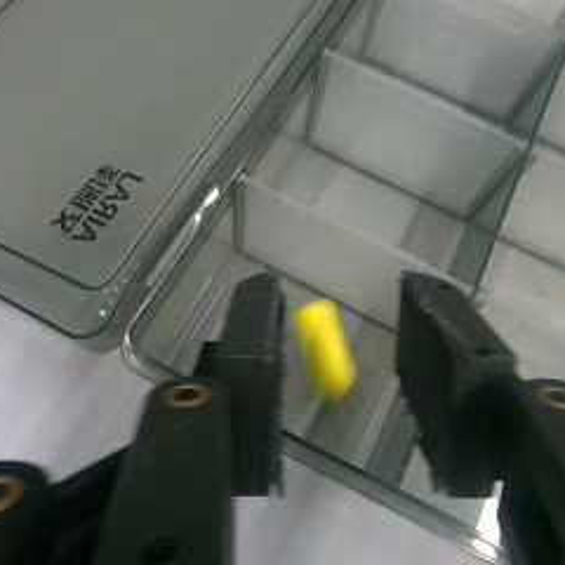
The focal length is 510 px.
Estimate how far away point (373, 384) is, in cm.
15.2
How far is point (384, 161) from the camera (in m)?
0.170
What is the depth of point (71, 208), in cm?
14.7
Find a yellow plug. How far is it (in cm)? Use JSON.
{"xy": [328, 351], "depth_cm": 14.2}
